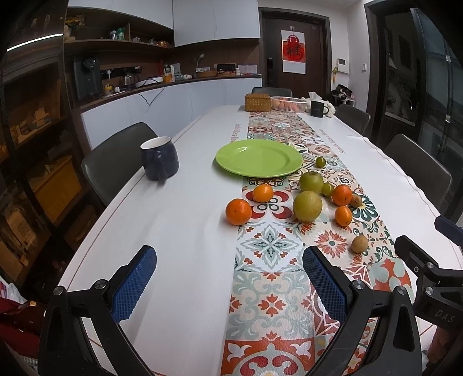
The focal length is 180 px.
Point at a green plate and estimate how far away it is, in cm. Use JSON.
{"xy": [253, 158], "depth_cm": 45.6}
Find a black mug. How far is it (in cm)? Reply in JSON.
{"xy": [159, 159], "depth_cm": 35.3}
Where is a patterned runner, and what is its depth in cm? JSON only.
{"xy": [280, 328], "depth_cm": 15.1}
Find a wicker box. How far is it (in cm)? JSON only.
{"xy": [256, 102], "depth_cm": 95.0}
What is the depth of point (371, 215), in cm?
27.0
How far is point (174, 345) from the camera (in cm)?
13.9
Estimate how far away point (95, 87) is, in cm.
87.7
